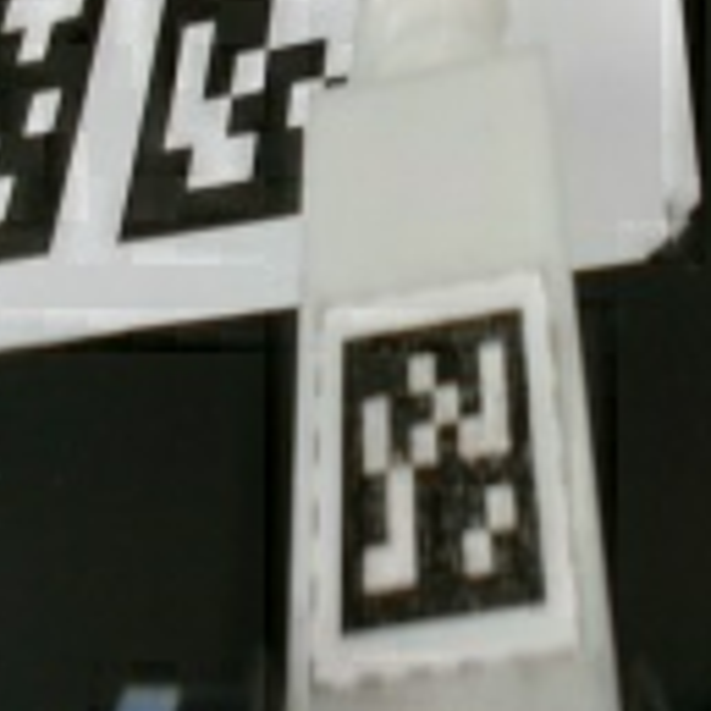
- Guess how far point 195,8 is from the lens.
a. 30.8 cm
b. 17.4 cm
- b. 17.4 cm
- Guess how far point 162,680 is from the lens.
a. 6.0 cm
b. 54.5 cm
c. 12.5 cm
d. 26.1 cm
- c. 12.5 cm
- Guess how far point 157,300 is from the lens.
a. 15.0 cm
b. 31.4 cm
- a. 15.0 cm
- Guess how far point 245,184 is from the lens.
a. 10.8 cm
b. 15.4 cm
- b. 15.4 cm
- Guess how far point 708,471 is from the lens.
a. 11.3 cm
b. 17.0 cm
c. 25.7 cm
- a. 11.3 cm
